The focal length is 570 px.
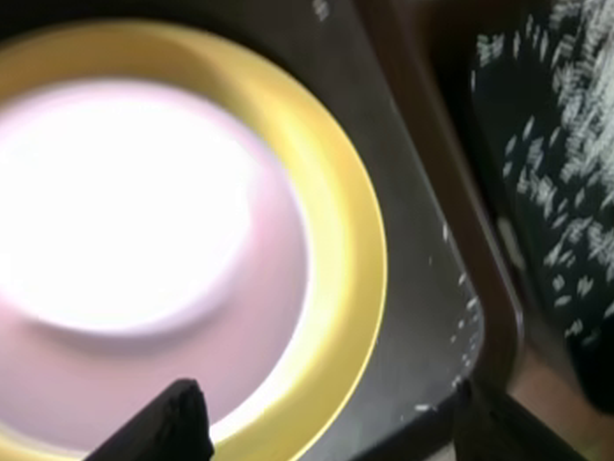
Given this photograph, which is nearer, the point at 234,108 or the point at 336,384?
the point at 234,108

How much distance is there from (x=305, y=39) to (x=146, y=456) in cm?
19.3

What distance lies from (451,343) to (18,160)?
19.8 cm

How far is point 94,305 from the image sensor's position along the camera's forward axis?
22.3 centimetres

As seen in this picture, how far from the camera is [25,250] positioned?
21.1 centimetres

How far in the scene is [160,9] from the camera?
0.702 ft

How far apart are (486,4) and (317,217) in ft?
0.392

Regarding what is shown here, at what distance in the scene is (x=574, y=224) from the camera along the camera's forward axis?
27.7 centimetres

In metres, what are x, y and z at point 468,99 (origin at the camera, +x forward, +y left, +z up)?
(0.233, -0.067, 0.055)

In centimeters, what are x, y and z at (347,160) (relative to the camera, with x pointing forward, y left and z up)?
(22.6, -1.6, 2.8)

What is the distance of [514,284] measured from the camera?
0.258 meters

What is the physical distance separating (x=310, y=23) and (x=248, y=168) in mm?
64

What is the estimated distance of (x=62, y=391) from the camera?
0.734 ft

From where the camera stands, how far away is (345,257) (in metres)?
0.244

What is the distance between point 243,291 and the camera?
234 millimetres

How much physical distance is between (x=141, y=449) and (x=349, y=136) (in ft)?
0.616

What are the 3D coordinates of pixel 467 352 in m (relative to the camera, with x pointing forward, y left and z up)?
(0.273, -0.077, -0.058)

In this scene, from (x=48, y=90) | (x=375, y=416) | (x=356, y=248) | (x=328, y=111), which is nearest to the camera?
(x=48, y=90)

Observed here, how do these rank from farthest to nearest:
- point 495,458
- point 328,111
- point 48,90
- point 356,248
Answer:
point 356,248
point 328,111
point 48,90
point 495,458

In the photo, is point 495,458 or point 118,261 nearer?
point 495,458

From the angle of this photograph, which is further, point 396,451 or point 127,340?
point 396,451

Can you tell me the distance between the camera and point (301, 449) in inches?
9.55

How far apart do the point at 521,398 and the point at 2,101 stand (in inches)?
10.32
